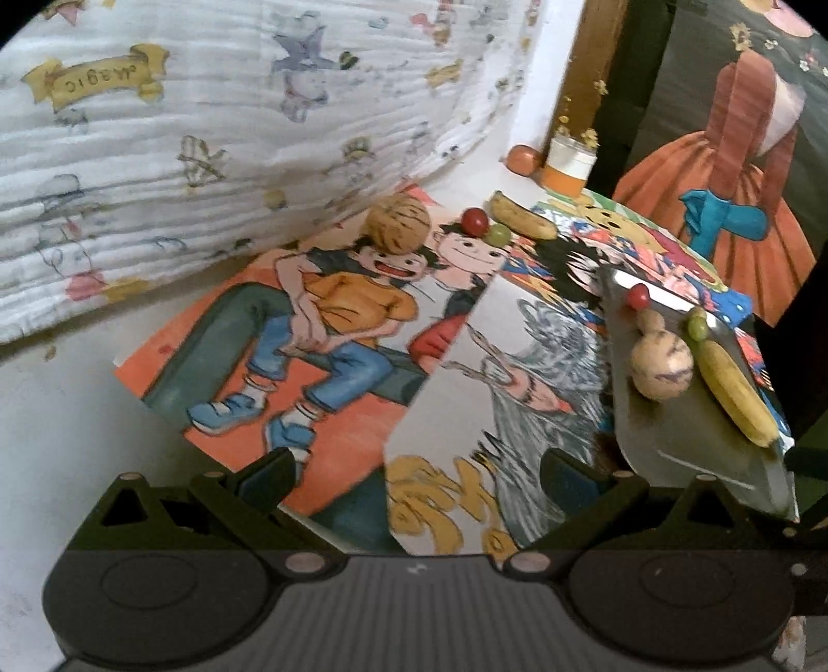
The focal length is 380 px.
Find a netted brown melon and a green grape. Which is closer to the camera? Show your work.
Netted brown melon: pixel (397, 224), depth ≈ 29.2 cm
Green grape: pixel (498, 234), depth ≈ 37.0 cm
Comparison: 29.2 < 37.0
Closer to the camera: netted brown melon
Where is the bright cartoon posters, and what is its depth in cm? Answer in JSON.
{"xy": [331, 331], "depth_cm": 23.5}
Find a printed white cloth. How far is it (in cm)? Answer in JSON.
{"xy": [207, 130], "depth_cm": 15.2}
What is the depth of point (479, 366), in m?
0.235
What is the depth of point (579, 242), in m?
0.456
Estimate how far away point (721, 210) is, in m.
0.661
